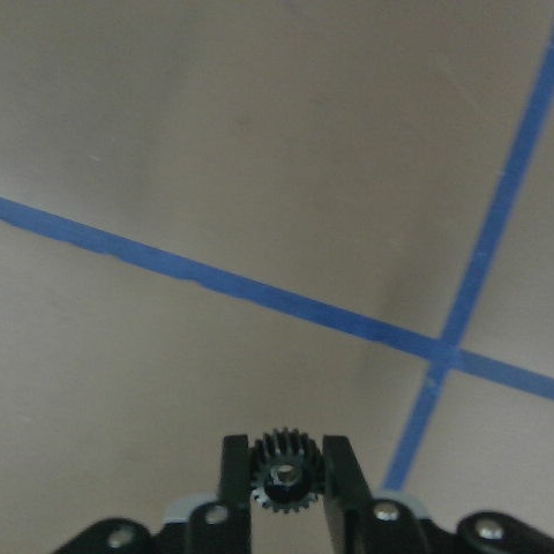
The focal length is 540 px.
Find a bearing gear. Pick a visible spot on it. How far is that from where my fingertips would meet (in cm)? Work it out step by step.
Where the fingertips would meet: pixel (285, 470), depth ≈ 16.0 cm
Bearing gear: pixel (285, 458), depth ≈ 14.4 cm
Forward = object depth − fingertip depth = 14.4 − 16.0 = -1.6 cm
Right of the fingertips ≈ -0.1 cm
Down from the fingertips ≈ -0.9 cm
Total distance = √(forward² + right² + down²) = √((-1.6)² + (-0.1)² + (-0.9)²) = 1.8 cm
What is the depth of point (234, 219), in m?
0.23
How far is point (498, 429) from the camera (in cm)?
24.8
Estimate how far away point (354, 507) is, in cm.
11.4
